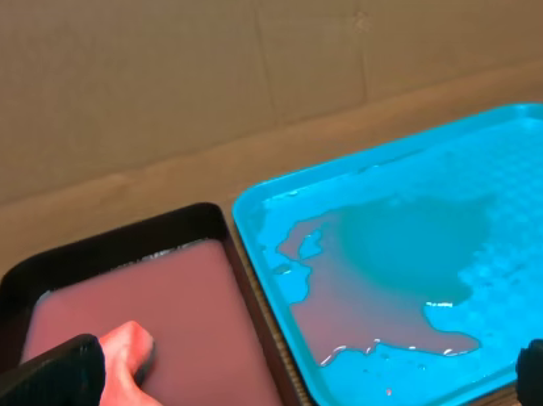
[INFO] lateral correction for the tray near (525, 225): Right.
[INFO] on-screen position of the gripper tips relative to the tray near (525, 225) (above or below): Below.
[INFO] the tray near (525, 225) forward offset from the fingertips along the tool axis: 10.0 inches.
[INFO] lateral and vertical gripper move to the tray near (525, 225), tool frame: Right by 7.3 inches, down by 4.1 inches.
